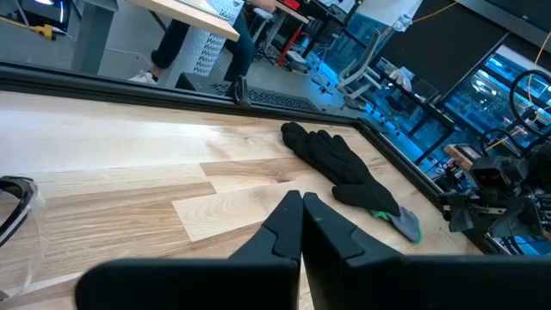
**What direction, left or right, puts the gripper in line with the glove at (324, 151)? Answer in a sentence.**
Aligning the TCP with the glove at (324, 151) requires a shift to the right.

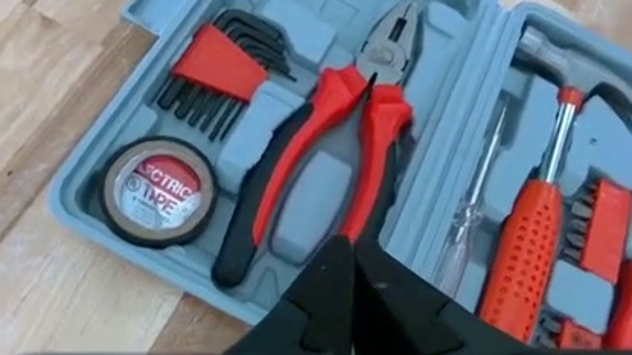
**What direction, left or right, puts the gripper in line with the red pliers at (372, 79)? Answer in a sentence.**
Aligning the TCP with the red pliers at (372, 79) requires a shift to the right.

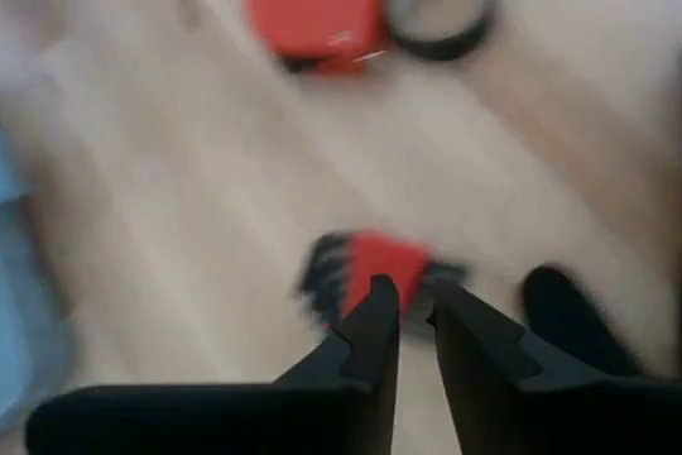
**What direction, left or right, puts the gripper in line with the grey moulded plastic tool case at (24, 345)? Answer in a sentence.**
Aligning the TCP with the grey moulded plastic tool case at (24, 345) requires a shift to the left.

